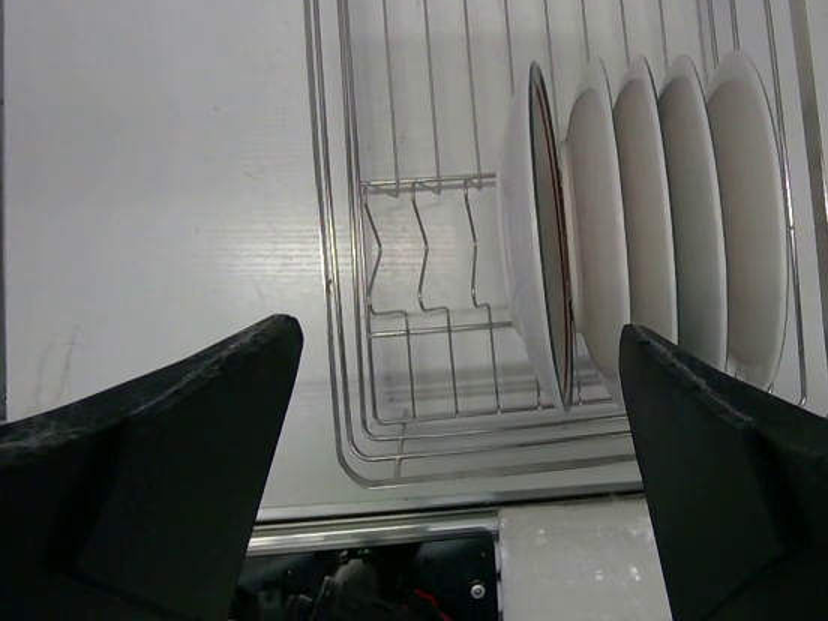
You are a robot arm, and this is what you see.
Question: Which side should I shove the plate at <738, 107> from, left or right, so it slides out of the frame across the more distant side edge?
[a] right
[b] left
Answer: a

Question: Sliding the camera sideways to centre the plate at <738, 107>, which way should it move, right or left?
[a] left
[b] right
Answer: b

